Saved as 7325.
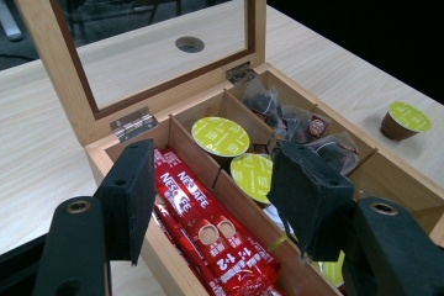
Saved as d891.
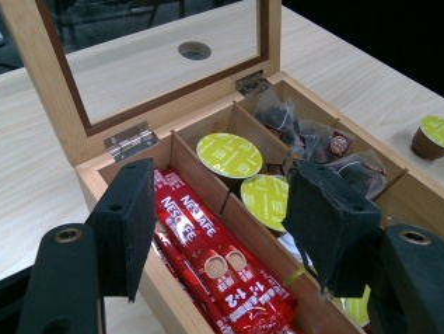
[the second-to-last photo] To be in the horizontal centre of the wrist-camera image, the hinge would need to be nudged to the right.
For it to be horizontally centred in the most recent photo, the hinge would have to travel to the right.
